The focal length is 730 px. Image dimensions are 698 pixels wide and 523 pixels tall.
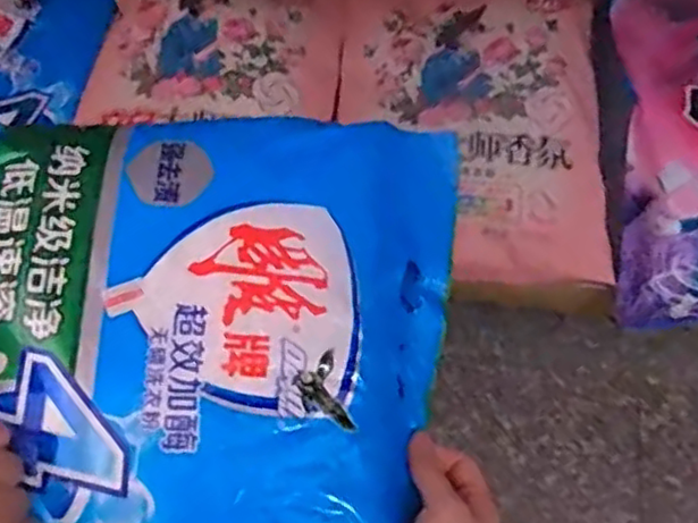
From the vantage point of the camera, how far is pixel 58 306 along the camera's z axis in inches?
15.13

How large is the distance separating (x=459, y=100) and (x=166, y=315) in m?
0.42

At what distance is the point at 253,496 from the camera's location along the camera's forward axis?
364 mm

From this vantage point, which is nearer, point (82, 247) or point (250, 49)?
point (82, 247)

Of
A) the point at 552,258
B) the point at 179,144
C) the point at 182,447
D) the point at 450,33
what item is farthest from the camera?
the point at 450,33

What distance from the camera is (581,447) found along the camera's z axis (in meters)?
0.78

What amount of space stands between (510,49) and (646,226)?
213 millimetres

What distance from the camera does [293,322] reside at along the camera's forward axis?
1.293 feet

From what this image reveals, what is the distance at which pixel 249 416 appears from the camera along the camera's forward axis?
372mm

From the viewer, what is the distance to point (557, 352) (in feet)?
2.67

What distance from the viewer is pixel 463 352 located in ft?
2.66

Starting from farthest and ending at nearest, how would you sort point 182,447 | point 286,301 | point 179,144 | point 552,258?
point 552,258, point 179,144, point 286,301, point 182,447

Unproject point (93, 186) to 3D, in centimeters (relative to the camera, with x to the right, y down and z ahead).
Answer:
(-14.6, -4.2, 41.5)

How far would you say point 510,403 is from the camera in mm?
792

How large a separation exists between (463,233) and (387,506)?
32.5 cm

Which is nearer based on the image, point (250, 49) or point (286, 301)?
point (286, 301)

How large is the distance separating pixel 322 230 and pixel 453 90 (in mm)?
346

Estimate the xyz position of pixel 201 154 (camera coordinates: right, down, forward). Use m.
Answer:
(-0.087, -0.062, 0.431)

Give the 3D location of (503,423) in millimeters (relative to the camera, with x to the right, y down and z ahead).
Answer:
(164, 174, 786)

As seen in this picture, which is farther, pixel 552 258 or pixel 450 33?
pixel 450 33

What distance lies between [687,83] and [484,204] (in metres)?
0.23

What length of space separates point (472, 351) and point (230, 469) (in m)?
0.49

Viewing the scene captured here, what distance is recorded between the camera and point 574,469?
77.2 cm
